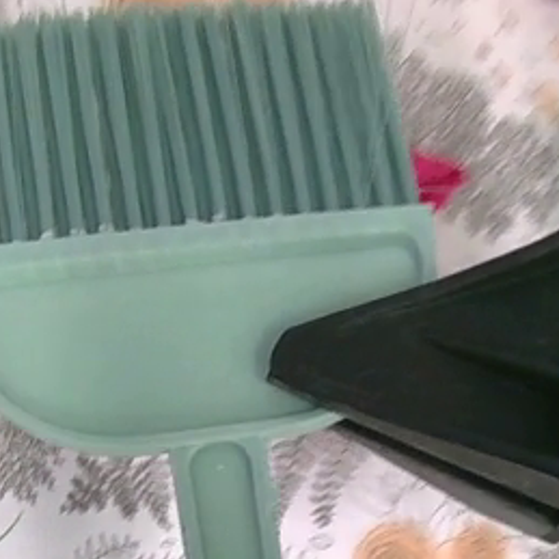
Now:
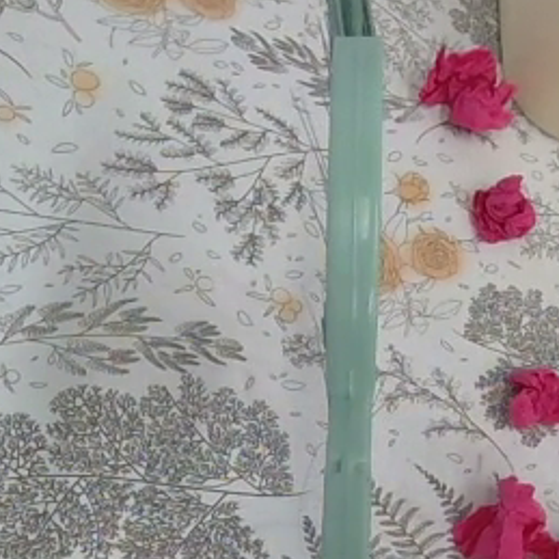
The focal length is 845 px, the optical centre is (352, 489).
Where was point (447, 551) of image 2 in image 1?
hidden
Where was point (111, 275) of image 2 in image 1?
out of view
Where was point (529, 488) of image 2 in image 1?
hidden
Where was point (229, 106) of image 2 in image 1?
out of view
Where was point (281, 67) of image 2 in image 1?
out of view
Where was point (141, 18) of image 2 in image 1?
out of view
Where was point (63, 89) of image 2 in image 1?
out of view
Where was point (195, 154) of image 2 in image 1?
out of view
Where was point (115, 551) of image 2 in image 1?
out of view
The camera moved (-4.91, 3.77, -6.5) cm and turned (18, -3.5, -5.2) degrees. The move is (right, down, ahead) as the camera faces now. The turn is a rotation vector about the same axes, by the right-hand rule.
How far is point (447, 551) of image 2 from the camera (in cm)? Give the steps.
Same point in image 1: hidden, so can't triangulate
Estimated depth ≈ 40.3 cm
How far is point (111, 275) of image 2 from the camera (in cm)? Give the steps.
Same point in image 1: out of view, so can't triangulate
Estimated depth ≈ 37.7 cm
